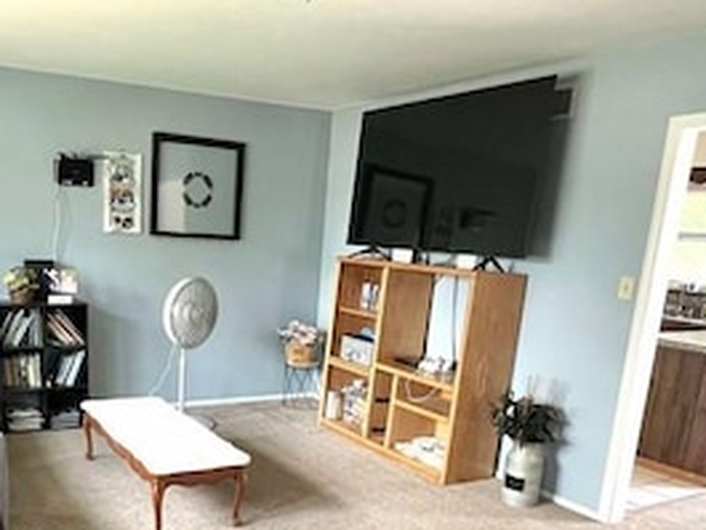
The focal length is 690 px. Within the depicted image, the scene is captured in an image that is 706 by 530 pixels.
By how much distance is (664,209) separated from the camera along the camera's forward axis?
3646 mm

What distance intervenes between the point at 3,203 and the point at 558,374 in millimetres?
3550

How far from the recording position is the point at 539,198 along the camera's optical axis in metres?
4.18

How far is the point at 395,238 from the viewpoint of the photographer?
4.70 metres

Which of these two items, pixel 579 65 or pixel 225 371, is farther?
pixel 225 371

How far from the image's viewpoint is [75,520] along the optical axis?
2951mm

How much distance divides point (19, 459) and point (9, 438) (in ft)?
1.51

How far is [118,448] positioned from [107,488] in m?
0.32

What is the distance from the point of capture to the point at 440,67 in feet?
14.3

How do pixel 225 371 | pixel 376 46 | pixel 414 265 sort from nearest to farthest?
1. pixel 376 46
2. pixel 414 265
3. pixel 225 371

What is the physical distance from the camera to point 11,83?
4.29 metres

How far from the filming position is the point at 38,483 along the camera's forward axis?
10.9ft

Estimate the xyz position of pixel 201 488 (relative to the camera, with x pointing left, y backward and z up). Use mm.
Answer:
(847, -3568, -1244)

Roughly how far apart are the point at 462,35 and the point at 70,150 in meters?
2.53

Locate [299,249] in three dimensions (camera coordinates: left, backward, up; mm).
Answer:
(479, -5718, 90)

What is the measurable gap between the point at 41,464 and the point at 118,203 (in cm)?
192

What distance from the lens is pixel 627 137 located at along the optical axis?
3840 millimetres

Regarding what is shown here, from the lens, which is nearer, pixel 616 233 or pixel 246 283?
pixel 616 233

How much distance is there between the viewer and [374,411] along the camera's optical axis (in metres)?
4.74

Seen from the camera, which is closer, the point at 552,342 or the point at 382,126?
the point at 552,342

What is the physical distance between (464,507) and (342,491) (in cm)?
67

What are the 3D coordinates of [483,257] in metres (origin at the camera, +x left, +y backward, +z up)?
(-0.71, -4.23, 0.00)

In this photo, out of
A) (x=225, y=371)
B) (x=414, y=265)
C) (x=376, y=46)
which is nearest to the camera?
(x=376, y=46)
